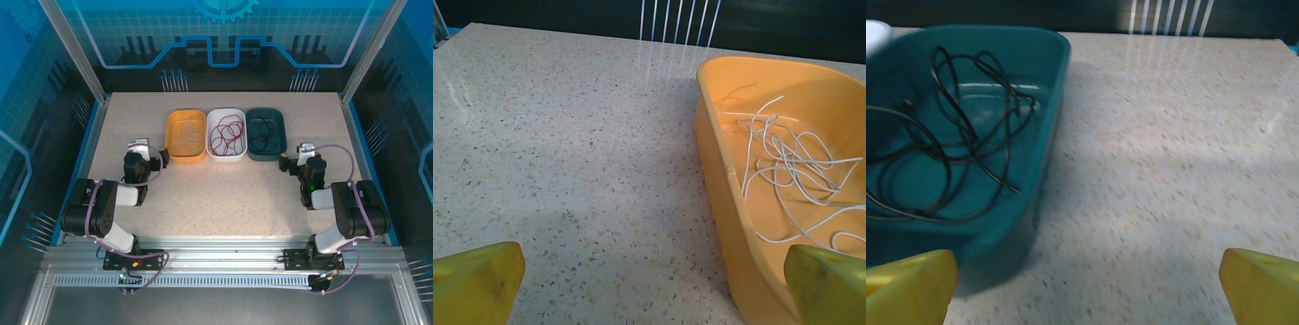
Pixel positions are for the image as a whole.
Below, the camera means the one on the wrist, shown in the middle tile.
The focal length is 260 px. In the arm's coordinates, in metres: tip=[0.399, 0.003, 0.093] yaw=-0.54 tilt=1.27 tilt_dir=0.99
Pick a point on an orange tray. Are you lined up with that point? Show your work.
Orange tray: pixel (717, 169)
Going straight down, the gripper lands at: (636, 321)
Gap right in the image: about 0.044 m
Gap up in the image: about 0.074 m
Image right, in the arm's axes = (cos(yaw), sin(yaw)) = (cos(-0.54), sin(-0.54)) = (0.858, -0.514)
Image up, in the arm's axes = (-sin(yaw), cos(yaw)) = (0.514, 0.858)
Move = gap right * image right + gap up * image up = 0.044 * (0.858, -0.514) + 0.074 * (0.514, 0.858) = (0.076, 0.041) m
Goal = tip + move = (0.399, 0.003) + (0.076, 0.041) = (0.475, 0.044) m
Distance to move = sqrt(0.076^2 + 0.041^2) = 0.086 m
Lined up (within 0.02 m)? 0.086 >= 0.02, so no
